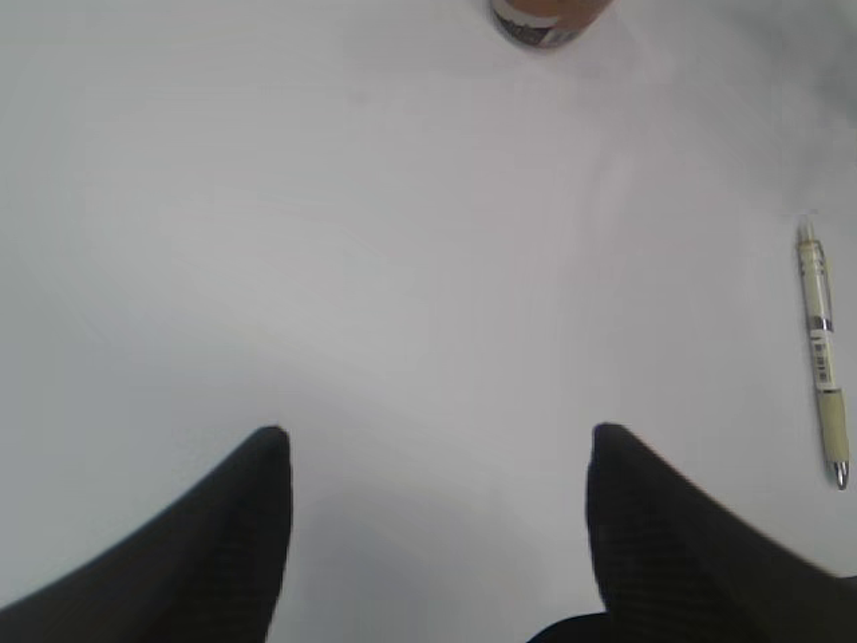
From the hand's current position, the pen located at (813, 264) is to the right.
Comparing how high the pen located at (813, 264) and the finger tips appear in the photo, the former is higher.
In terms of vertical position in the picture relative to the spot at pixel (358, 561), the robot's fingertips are further up.
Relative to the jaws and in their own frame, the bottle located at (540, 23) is 1.9 inches right, 3.2 inches up and 9.3 inches forward.
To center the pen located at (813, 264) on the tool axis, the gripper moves 8.0 inches right and 1.5 inches down.
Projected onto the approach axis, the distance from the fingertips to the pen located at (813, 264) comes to 9.5 inches.
